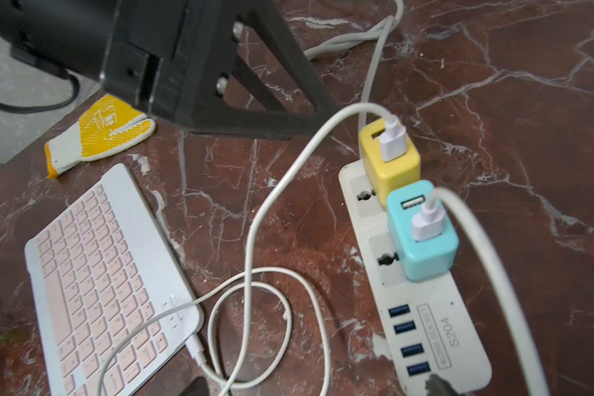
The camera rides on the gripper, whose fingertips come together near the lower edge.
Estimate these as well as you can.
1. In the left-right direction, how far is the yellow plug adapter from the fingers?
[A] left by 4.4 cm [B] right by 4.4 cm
[B]
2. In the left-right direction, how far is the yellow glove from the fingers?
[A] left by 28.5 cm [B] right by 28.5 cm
[A]
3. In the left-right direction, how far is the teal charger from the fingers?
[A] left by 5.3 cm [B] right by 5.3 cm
[B]
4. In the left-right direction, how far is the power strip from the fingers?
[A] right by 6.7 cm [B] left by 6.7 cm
[A]
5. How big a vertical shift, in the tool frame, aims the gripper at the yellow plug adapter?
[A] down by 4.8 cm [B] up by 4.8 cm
[B]
